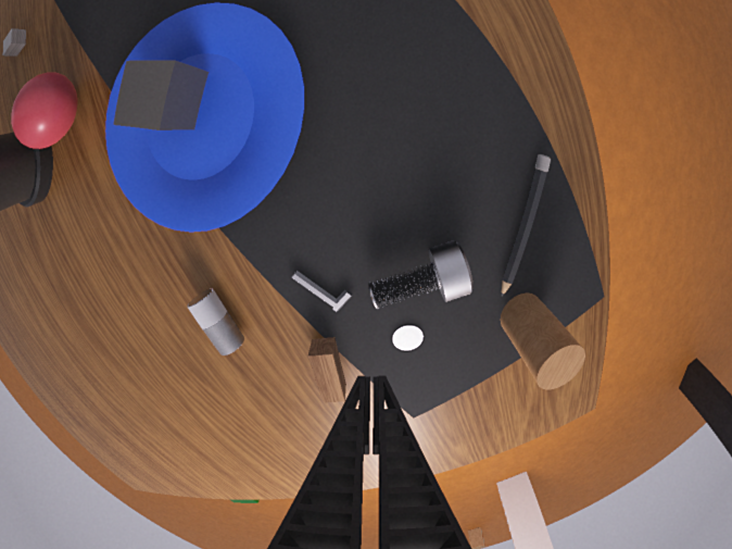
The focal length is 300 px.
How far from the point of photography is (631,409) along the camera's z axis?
51.55 inches

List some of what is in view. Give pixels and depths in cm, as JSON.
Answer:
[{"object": "block", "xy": [327, 370], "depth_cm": 23.1}, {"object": "cylinder", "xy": [542, 341], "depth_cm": 17.8}, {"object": "plate", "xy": [227, 124], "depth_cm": 17.0}, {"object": "coin", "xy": [407, 337], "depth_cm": 24.2}, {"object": "pencil", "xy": [526, 221], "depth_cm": 19.4}, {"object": "hex key", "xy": [322, 292], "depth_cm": 22.0}]

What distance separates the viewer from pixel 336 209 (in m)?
0.200

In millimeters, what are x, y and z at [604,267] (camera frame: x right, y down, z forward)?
(221, -7, 219)

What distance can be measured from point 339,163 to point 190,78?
11.4cm

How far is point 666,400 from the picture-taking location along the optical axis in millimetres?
1346

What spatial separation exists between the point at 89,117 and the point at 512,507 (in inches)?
88.96

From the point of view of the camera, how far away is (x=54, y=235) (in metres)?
0.200

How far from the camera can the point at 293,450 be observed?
12.62 inches

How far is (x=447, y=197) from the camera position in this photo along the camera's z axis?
197 millimetres

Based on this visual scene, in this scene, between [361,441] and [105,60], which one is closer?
[361,441]

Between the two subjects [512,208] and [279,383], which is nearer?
[512,208]

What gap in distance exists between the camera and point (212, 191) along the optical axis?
0.184 m

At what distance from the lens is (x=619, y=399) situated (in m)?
1.238

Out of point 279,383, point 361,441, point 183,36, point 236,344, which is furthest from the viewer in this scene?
point 279,383

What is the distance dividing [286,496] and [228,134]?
1.650 ft

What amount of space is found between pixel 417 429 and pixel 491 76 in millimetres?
337

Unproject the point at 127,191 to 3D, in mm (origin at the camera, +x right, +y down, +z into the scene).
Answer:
(-182, -63, 174)
